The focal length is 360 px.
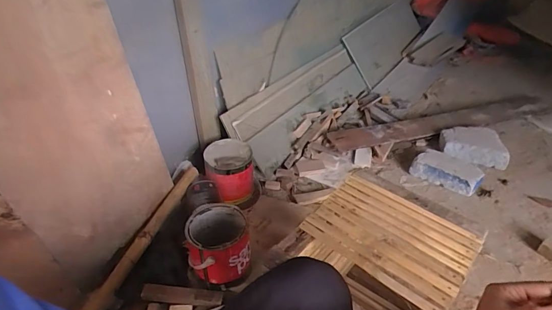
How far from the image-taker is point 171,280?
0.91m

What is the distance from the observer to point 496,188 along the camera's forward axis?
119.7cm

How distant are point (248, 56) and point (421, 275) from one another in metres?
0.94

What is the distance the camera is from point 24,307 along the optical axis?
0.25 meters

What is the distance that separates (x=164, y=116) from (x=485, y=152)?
110.8 centimetres

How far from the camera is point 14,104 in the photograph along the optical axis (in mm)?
736

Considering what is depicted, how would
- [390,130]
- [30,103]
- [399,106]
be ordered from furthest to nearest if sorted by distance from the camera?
[399,106], [390,130], [30,103]

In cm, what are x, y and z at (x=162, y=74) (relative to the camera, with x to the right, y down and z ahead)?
(-35.5, -25.4, 114.0)

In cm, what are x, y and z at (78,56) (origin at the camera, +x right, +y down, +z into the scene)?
(-43.8, -21.8, 80.5)

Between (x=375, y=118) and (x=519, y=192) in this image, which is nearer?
(x=519, y=192)

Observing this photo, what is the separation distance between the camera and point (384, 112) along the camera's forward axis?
5.214 feet

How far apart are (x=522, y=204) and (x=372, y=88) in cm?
87.6

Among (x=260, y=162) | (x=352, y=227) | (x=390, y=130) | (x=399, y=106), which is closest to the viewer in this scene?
(x=352, y=227)

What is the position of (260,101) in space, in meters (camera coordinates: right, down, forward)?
(-0.056, -0.196, 1.329)

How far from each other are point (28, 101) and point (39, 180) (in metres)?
0.18

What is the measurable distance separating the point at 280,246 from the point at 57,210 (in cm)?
57.2

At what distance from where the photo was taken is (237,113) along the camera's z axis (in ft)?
4.06

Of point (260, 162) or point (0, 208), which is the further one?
point (260, 162)

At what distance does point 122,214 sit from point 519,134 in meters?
1.47

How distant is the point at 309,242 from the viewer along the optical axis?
634 millimetres

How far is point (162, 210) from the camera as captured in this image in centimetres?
104.7

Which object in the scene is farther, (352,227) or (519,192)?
(519,192)

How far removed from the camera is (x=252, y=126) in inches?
50.25
